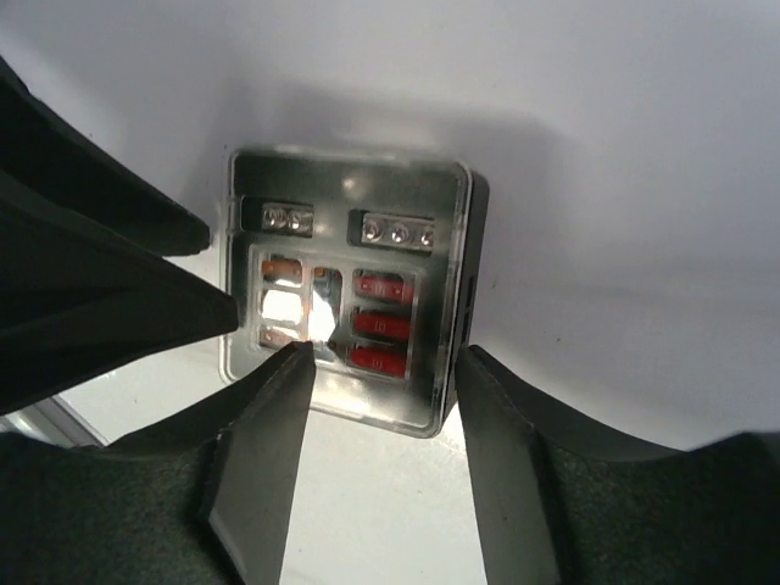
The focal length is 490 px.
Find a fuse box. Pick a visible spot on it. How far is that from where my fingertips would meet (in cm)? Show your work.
Where the fingertips would meet: at (372, 357), depth ≈ 14.9 cm
Fuse box: at (350, 256), depth ≈ 15.9 cm
Forward = object depth − fingertip depth = 15.9 − 14.9 = 1.0 cm
Right of the fingertips ≈ -0.8 cm
Down from the fingertips ≈ -3.2 cm
Straight-line distance = √(forward² + right² + down²) = √(1.0² + (-0.8)² + (-3.2)²) = 3.4 cm
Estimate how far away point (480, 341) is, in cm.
19.7
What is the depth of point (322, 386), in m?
0.17
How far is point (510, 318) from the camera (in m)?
0.19
